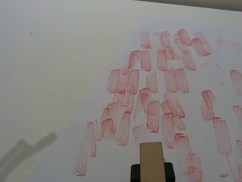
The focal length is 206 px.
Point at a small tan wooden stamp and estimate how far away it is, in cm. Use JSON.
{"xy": [152, 166], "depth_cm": 15.7}
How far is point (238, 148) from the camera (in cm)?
19.0
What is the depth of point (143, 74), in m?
0.237
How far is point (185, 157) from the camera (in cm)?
19.2
